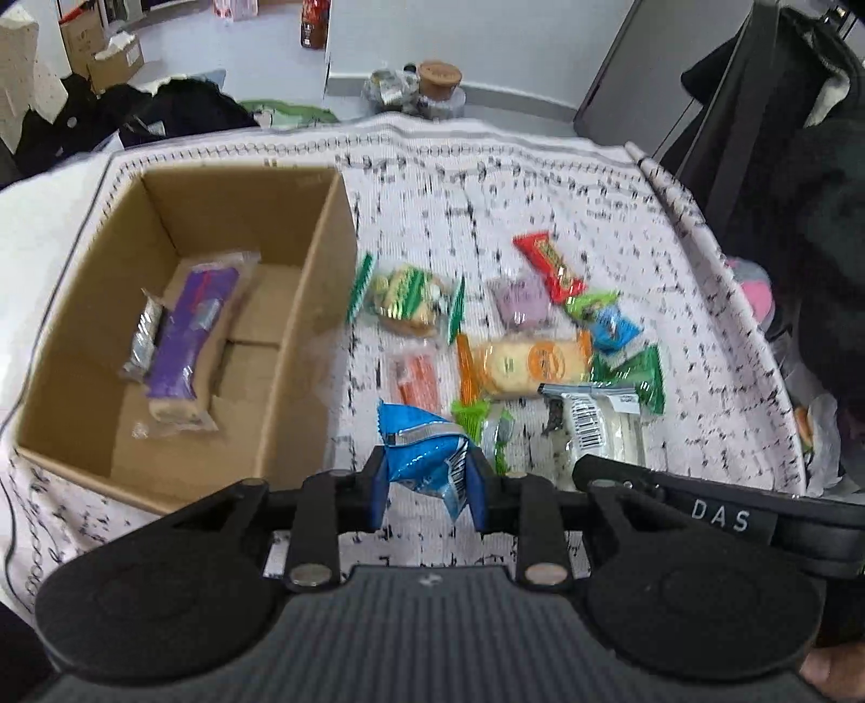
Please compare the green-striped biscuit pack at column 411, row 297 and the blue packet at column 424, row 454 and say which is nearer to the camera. the blue packet
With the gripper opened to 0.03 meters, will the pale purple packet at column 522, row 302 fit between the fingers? nope
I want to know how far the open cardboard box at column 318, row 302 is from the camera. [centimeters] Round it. 20 centimeters
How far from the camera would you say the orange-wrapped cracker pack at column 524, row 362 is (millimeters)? 266 millimeters
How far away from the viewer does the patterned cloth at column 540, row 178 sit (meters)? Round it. 0.37 meters
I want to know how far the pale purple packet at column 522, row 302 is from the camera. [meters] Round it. 0.29 meters
